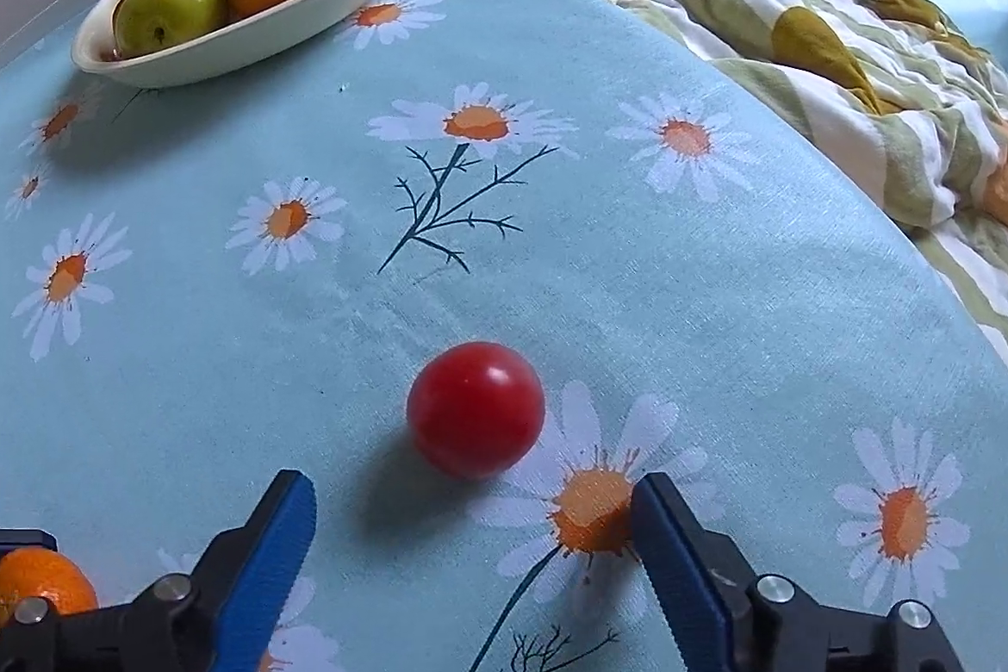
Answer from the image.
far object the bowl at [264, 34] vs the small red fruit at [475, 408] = the bowl
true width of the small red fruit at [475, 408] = 1.2 inches
